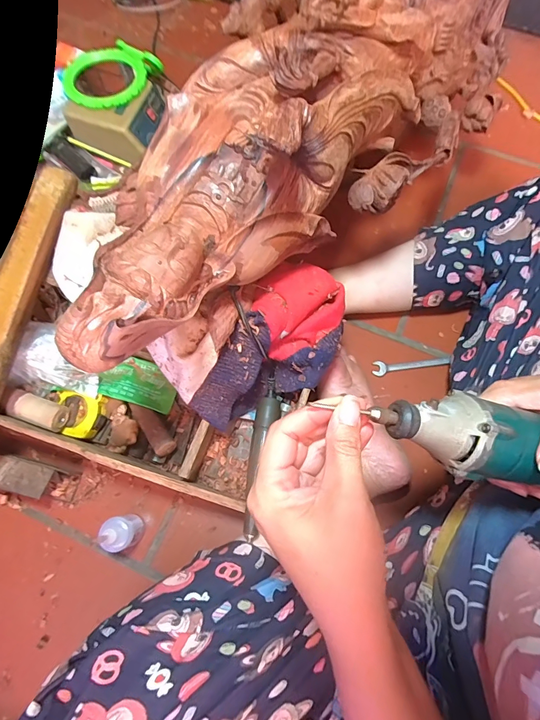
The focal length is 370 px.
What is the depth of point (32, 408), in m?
0.405
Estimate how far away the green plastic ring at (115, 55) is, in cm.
59.8
